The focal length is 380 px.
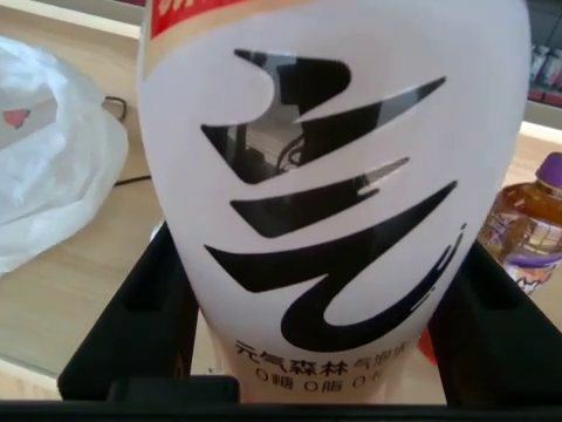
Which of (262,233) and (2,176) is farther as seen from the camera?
(2,176)

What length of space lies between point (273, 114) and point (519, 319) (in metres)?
0.063

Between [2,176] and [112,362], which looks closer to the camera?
[112,362]

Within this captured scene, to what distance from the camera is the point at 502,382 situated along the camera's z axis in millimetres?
65

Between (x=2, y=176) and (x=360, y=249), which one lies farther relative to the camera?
(x=2, y=176)

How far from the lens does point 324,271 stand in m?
0.068

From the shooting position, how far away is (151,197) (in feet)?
1.543

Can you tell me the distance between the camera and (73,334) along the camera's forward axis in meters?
0.305

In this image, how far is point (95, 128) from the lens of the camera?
14.94 inches

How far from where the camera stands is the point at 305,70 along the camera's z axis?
0.054 meters

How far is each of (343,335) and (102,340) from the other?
0.046 m

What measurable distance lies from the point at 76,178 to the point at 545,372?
1.232 feet

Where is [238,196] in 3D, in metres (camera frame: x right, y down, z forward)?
(-0.007, -0.002, 0.064)

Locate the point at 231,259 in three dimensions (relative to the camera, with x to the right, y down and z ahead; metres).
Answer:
(-0.009, 0.009, 0.072)

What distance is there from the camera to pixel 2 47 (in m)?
0.377

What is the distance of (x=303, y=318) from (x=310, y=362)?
0.014m

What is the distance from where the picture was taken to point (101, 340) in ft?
0.232

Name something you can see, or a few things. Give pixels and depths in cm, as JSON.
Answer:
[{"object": "tea bottle", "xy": [540, 229], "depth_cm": 26.9}]
